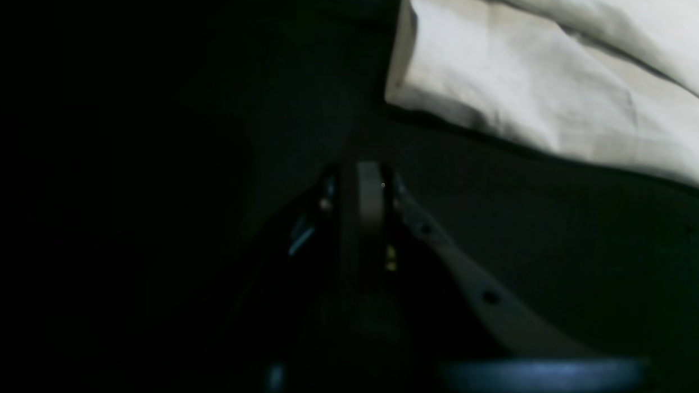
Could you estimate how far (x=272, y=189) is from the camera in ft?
0.565

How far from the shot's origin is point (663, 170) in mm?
181

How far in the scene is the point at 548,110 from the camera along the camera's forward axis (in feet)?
0.597

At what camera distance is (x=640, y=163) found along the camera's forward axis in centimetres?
18.1

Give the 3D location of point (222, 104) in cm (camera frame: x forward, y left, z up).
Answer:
(17.6, 7.3, 5.3)

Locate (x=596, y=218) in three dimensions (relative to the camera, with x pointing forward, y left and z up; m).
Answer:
(0.178, -0.148, -0.013)

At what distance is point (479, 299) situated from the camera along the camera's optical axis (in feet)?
0.198

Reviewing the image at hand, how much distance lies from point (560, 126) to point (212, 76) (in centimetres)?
20.9

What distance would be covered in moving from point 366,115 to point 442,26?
0.072 m

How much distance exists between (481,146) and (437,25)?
0.253 feet

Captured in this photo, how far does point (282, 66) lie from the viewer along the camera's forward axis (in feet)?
0.592

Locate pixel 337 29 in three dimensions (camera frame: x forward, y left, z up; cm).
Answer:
(18.5, 0.7, 10.1)

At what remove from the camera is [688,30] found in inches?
7.72

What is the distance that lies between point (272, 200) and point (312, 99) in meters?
0.063

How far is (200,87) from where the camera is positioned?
0.177 metres

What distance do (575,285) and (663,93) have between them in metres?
0.140

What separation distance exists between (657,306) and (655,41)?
0.169 m

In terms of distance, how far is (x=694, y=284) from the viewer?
0.176 metres
